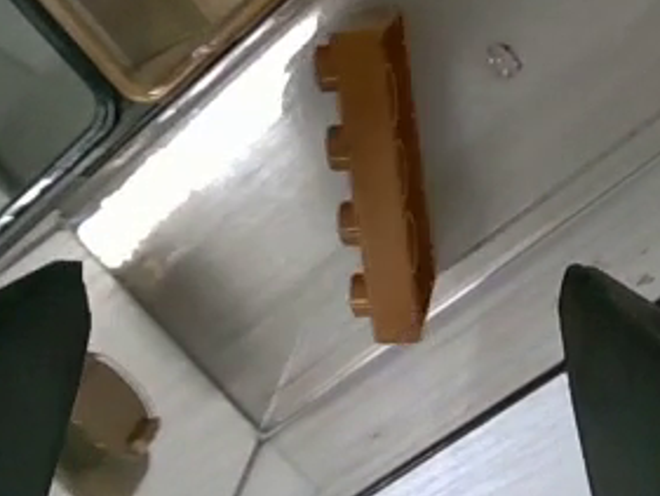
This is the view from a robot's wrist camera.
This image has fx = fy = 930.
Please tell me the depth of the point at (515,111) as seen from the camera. 19.8 cm
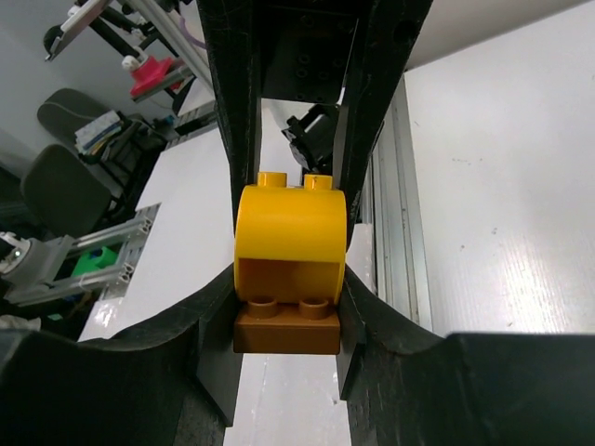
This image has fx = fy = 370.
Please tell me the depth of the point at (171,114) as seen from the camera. 269.1 cm
